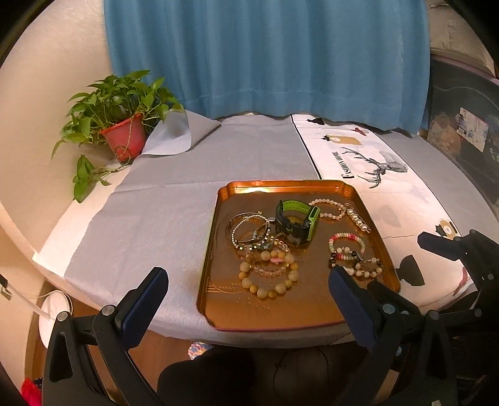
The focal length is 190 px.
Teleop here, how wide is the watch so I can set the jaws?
6.0 cm

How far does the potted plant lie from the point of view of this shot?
42.9 cm

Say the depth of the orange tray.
20.7 cm

